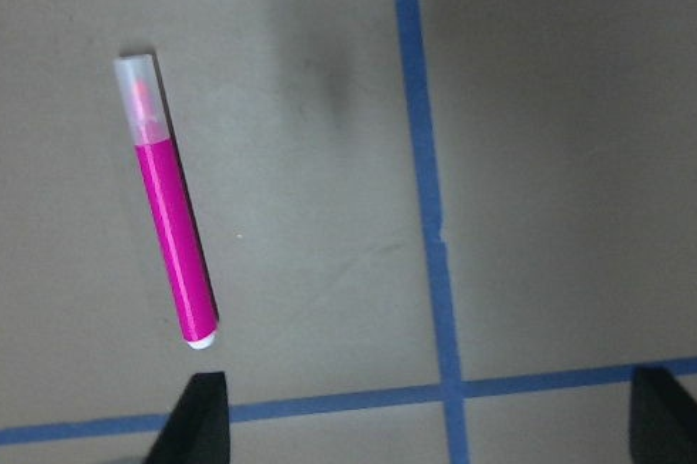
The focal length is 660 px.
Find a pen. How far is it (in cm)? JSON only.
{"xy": [140, 88], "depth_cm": 26.9}
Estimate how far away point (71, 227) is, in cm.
29.4
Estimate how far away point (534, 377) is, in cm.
31.7
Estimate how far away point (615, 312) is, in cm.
30.8
